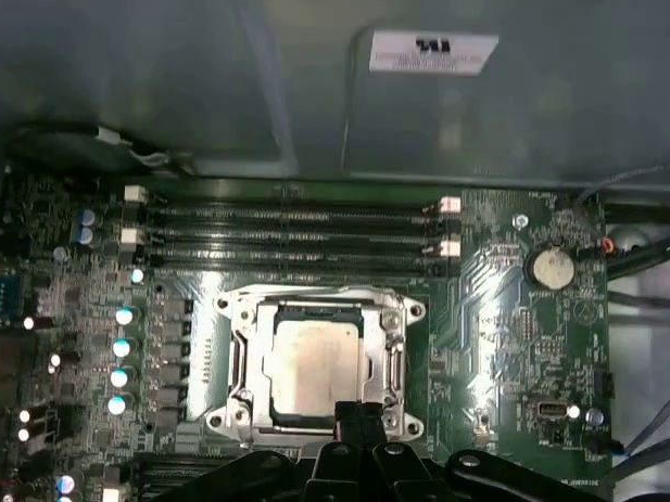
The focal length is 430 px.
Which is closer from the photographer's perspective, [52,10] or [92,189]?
[52,10]

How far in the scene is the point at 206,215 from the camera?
212 mm

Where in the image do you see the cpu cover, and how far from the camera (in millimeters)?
[393, 318], 204 millimeters

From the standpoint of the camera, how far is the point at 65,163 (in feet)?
0.648

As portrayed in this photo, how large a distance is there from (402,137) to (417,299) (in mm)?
83

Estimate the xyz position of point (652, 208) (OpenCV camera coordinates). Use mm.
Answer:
(172, -23, 233)

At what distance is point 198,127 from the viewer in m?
0.167

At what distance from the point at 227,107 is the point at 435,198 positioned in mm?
112

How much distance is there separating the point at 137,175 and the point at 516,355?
0.207m

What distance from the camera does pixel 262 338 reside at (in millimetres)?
201

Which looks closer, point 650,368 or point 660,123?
point 660,123

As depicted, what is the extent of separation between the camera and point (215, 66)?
120 mm

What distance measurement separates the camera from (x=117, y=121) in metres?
0.165

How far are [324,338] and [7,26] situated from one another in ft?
0.508

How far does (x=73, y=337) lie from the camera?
205 mm

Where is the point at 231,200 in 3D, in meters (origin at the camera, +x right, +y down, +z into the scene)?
(-0.051, -0.025, 0.214)

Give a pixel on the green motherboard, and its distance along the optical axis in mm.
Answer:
(529,338), 210 mm

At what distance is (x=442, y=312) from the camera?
0.690 feet

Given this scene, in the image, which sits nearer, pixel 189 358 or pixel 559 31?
pixel 559 31
